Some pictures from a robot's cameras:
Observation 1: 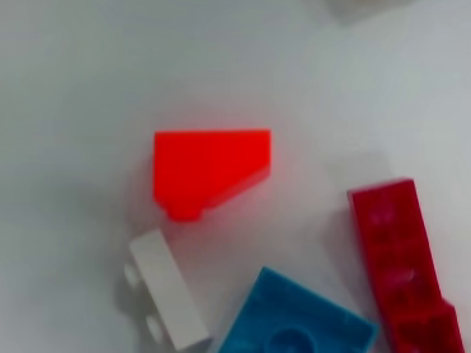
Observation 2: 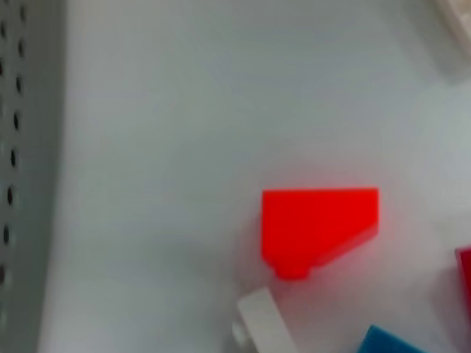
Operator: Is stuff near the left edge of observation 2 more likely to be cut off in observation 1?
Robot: yes
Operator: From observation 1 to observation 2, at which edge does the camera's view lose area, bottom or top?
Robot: bottom
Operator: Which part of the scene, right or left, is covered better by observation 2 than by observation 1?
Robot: left
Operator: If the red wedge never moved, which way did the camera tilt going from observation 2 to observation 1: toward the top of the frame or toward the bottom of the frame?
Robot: toward the bottom of the frame
